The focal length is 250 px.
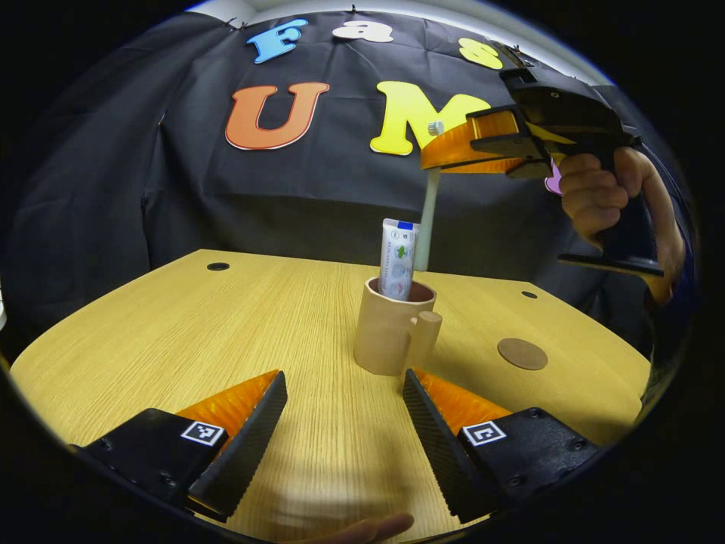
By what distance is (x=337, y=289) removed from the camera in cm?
44.7

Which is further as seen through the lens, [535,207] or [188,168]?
[535,207]

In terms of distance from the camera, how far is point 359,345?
0.763 ft

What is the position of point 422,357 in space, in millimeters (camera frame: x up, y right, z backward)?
(-81, 52, -189)

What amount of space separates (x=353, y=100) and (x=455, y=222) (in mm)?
476

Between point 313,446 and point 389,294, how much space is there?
0.570ft

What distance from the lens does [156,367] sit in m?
0.153

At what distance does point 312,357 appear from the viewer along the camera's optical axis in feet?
0.787

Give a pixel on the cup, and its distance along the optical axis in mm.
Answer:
(390, 329), 210 mm

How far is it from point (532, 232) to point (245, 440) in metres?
0.840

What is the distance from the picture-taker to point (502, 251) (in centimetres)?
64.4

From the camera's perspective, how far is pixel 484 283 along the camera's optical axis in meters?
0.614

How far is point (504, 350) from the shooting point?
28.6 cm

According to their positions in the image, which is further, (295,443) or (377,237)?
(377,237)

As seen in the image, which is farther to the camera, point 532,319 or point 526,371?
point 532,319

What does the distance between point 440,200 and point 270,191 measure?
1.420 feet

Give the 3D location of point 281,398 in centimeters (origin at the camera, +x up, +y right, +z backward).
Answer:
(-8.7, -4.8, -12.1)

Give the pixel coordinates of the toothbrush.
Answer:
[427,219]

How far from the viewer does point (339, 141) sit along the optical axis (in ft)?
1.740
